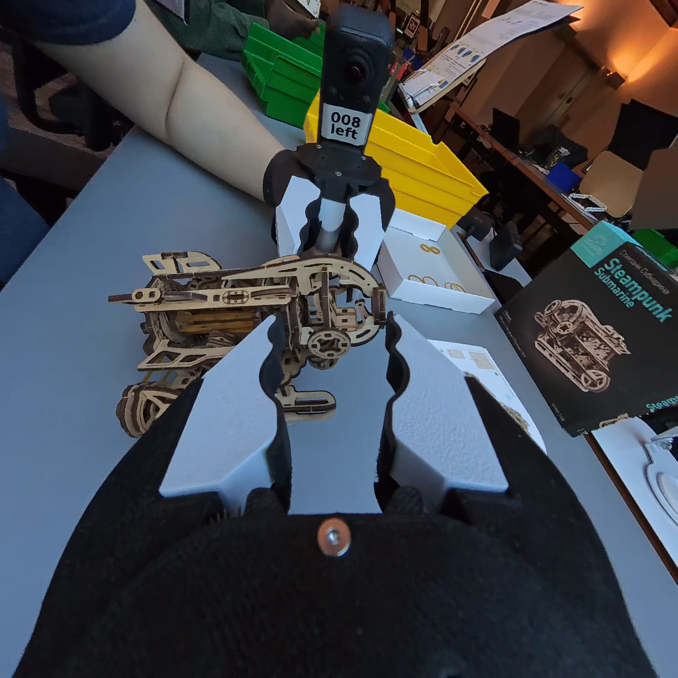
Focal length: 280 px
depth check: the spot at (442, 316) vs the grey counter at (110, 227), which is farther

spot at (442, 316)

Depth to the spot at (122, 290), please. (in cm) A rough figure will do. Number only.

23

